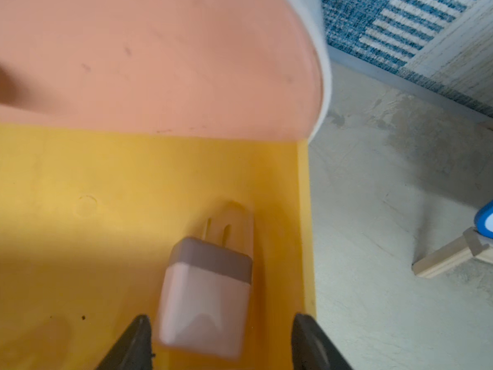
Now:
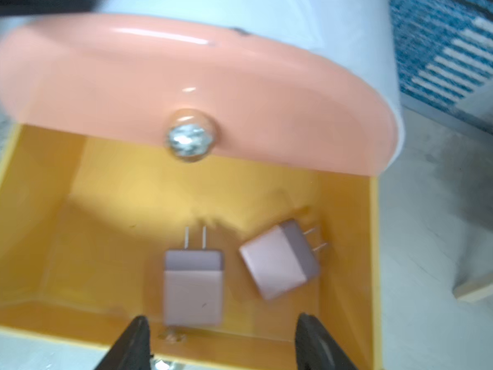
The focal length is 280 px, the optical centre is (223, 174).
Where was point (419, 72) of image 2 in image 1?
[366, 30]
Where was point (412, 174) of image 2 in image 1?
[365, 143]
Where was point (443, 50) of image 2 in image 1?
[390, 1]
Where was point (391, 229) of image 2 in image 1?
[345, 207]
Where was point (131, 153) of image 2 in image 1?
out of view
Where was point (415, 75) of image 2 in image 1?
[362, 34]
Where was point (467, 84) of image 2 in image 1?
[416, 40]
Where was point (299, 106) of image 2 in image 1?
out of view
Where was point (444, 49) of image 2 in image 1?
out of view
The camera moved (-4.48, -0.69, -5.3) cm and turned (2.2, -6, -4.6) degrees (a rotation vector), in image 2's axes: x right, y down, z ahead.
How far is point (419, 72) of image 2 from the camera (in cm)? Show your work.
Match in image 1: (366, 30)
Lens distortion: small, but non-square pixels can throw off triangulation
Depth: about 38.5 cm
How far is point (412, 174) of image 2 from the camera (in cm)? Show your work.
Match in image 1: (365, 143)
Lens distortion: small
Without the rotation = (365, 143) rotated by (-2.2, 6, 4.6) degrees = (405, 166)
Disparity in y = 166 - 174 = -8 px, too small to triangulate
Depth: about 35.8 cm
